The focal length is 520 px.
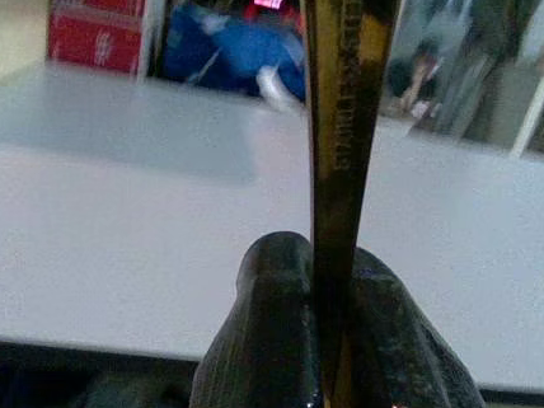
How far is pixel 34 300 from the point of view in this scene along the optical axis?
0.285 metres

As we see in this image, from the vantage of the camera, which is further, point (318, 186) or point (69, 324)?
point (69, 324)

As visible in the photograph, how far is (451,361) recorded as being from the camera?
0.065 m

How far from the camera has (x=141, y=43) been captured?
88.7cm

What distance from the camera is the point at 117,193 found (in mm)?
437

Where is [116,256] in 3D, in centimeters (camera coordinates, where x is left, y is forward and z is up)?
(10.5, 34.5, -3.5)

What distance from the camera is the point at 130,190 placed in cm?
44.9

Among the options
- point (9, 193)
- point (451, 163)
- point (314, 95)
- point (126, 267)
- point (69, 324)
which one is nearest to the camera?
point (314, 95)

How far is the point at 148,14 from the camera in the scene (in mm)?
893

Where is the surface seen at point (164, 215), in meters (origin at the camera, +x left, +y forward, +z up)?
(0.087, 0.418, -0.009)

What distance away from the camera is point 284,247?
0.265ft

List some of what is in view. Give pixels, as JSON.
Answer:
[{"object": "thin flat utensil", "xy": [345, 76]}]

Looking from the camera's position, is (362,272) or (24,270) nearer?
(362,272)

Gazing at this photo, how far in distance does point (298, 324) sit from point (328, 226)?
13mm

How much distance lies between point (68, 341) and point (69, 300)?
3.6cm

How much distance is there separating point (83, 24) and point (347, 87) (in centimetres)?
91.3

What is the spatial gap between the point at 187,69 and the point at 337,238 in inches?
38.65

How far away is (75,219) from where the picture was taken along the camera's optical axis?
38.0 centimetres
